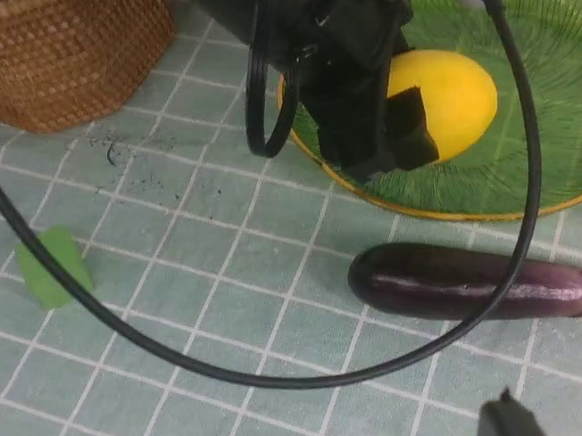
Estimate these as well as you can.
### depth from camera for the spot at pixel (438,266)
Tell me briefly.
About 46.7 cm.

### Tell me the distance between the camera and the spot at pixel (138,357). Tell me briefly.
Approximately 49.3 cm.

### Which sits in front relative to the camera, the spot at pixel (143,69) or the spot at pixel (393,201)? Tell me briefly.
Going with the spot at pixel (393,201).

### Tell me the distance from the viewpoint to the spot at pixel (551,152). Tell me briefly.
55.1 cm from the camera.

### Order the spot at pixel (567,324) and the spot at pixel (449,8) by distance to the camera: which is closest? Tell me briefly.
It's the spot at pixel (567,324).

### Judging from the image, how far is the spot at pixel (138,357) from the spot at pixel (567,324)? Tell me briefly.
roughly 25.6 cm

